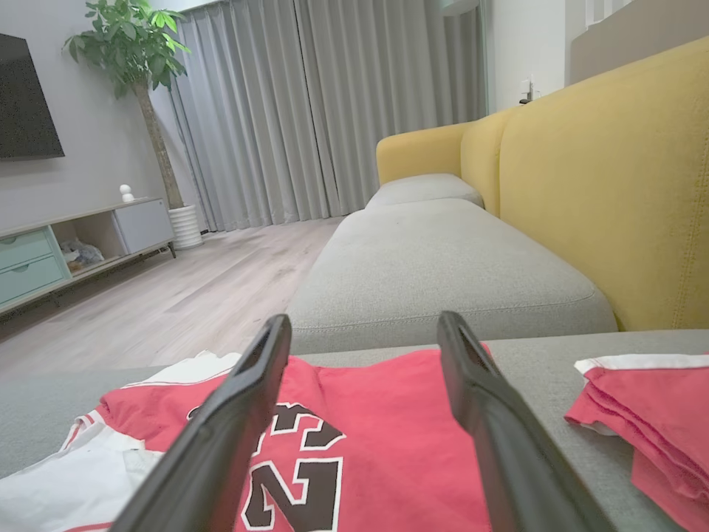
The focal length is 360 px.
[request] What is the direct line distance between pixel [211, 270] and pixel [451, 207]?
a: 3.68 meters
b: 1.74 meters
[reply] b
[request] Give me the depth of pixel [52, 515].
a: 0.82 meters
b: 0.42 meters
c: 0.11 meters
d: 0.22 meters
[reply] d
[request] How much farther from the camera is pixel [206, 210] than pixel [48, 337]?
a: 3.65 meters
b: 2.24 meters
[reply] b
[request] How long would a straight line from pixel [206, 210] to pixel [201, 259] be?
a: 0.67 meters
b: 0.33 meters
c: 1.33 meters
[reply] c
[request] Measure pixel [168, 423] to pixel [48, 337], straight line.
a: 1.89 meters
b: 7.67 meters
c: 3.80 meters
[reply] a
